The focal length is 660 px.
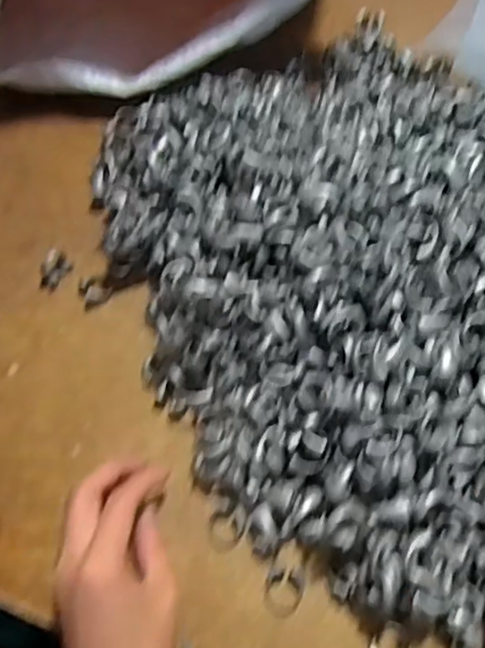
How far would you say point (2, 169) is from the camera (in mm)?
542

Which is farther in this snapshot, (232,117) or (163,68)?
(163,68)

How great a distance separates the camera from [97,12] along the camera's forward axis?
1.778 ft

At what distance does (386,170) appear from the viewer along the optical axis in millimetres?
415

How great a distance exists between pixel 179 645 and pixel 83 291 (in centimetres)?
23.8

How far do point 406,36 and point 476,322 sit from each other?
34.0cm

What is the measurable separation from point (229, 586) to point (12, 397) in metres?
0.19

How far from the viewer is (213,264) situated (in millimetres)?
443

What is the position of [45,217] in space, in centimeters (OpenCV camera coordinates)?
(-15.2, -8.3, 51.8)

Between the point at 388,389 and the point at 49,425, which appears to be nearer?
the point at 388,389

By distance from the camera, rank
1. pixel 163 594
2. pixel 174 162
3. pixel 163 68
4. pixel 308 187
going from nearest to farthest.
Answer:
pixel 163 594 < pixel 308 187 < pixel 174 162 < pixel 163 68

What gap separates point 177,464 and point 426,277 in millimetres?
195

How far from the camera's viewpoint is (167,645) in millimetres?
363

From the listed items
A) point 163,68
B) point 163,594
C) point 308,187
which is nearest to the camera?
point 163,594

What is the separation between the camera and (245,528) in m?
0.41

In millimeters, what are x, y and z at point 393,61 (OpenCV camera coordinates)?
(130, -226, 548)

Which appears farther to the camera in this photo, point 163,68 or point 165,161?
point 163,68

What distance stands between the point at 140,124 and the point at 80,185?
6.9 centimetres

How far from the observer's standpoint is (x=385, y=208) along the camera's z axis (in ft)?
1.32

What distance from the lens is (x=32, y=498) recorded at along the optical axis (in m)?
0.43

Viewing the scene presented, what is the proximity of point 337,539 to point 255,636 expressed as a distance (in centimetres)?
7.6

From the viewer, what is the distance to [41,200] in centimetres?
52.5

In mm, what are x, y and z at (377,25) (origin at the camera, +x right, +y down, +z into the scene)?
(124, -273, 582)
